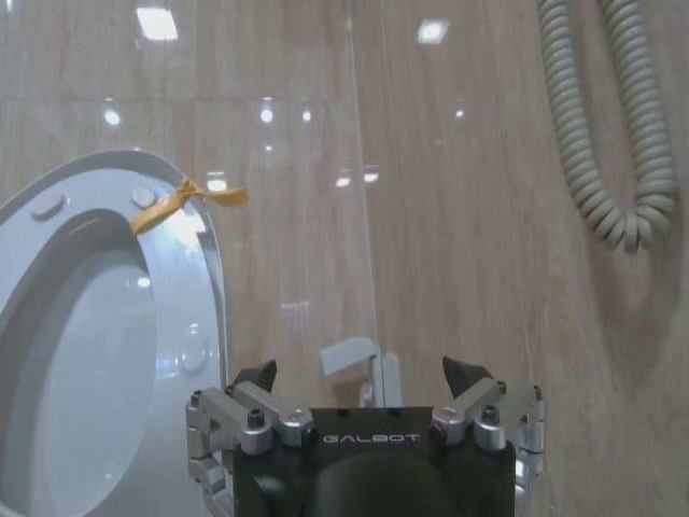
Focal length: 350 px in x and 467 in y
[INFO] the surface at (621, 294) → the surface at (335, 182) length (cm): 72.7
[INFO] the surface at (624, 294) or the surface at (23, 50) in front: surface at (624, 294)
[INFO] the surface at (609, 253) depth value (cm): 20.8
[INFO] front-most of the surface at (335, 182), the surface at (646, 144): surface at (646, 144)
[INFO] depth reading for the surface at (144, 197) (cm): 51.2
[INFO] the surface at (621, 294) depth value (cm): 20.1
